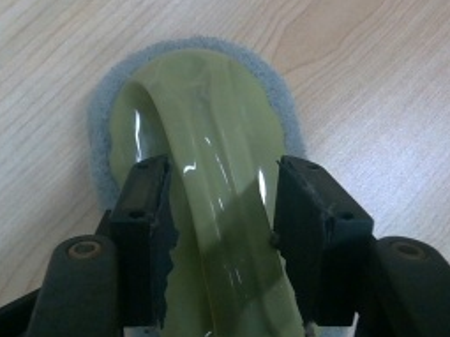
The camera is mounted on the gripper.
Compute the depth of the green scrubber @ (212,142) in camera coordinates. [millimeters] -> 101 millimeters
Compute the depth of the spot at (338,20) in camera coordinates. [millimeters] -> 177 millimeters
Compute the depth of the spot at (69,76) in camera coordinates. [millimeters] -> 158 millimeters
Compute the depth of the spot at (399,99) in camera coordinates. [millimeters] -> 175 millimeters
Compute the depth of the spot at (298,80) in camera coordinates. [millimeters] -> 171 millimeters
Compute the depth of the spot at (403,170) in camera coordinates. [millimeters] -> 170 millimeters
